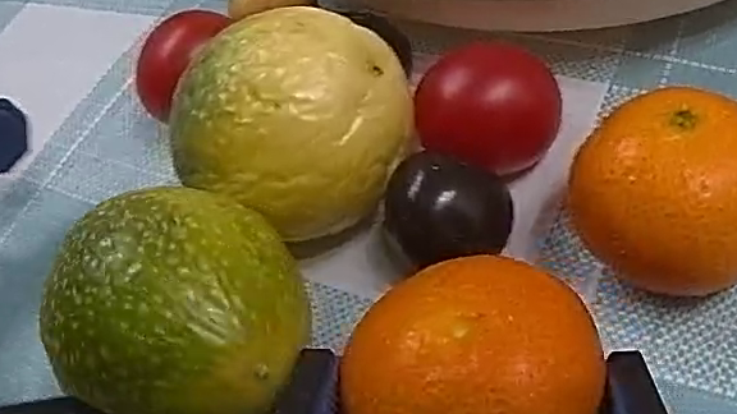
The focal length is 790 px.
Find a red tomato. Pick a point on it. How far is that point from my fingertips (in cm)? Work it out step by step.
Where the fingertips would meet: pixel (476, 400), depth ≈ 12.9 cm
Red tomato: pixel (485, 100), depth ≈ 15.8 cm
Ahead = object depth - fingertip depth = 15.8 - 12.9 = 2.9 cm
Right of the fingertips ≈ 0.2 cm
Down from the fingertips ≈ -5.3 cm
Straight-line distance = √(ahead² + right² + down²) = √(2.9² + 0.2² + (-5.3)²) = 6.0 cm
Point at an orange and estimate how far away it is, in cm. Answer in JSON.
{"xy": [471, 376], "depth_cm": 10.2}
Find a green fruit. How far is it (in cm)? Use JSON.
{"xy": [173, 302], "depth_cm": 10.8}
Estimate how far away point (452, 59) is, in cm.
16.4
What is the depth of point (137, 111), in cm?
21.1
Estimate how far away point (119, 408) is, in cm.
10.8
